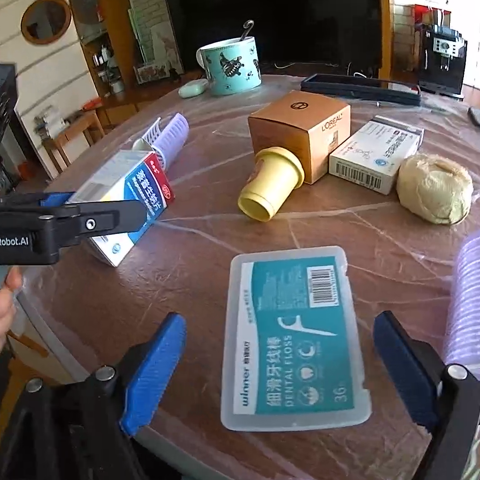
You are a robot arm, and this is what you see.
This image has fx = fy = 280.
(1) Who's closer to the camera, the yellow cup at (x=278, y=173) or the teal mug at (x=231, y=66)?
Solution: The yellow cup.
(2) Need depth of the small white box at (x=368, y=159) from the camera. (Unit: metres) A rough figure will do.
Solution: 0.18 metres.
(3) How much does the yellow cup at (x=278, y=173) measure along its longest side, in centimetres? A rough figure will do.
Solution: 5 centimetres.
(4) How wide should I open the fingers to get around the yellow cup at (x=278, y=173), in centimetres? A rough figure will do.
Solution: 3 centimetres.
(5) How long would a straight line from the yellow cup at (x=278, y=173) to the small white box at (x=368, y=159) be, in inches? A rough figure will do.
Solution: 3 inches.
